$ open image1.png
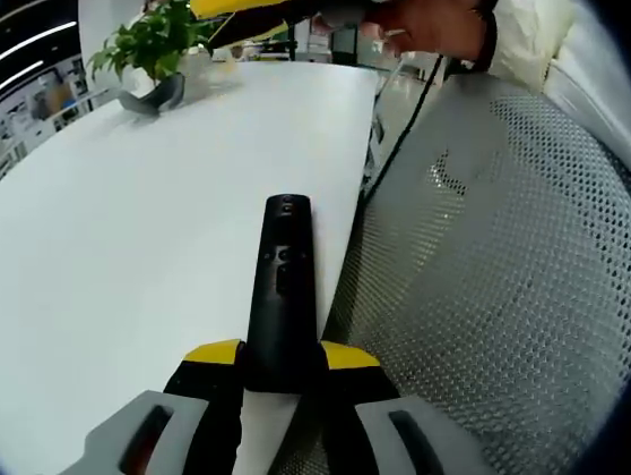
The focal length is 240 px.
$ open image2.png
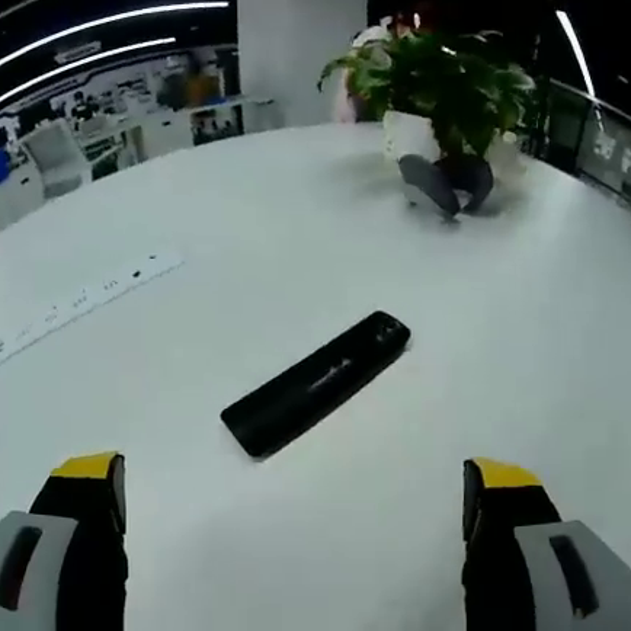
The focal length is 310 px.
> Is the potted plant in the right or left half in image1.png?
left
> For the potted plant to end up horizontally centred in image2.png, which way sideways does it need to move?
left
